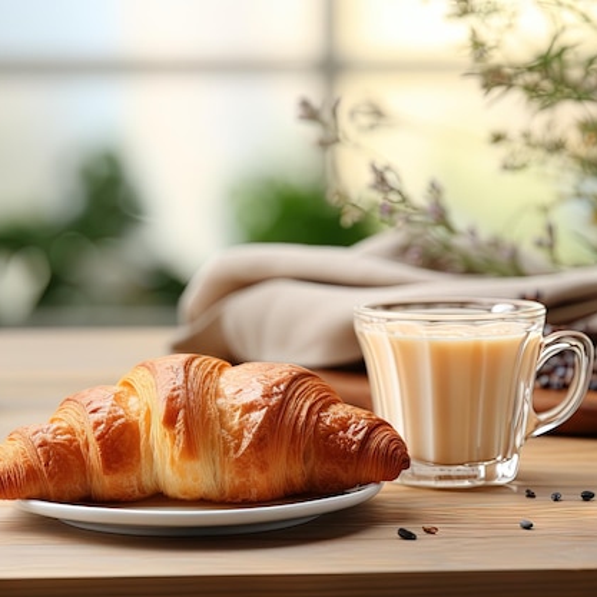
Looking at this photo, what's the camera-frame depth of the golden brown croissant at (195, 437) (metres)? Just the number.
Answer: 0.811
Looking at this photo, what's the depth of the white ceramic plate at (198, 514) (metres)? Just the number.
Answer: 0.777
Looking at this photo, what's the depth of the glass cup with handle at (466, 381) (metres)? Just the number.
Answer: 0.877
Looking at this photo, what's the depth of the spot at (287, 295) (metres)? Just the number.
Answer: 1.159
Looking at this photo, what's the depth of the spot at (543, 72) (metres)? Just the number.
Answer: 1.057
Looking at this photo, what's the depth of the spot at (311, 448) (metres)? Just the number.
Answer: 0.820
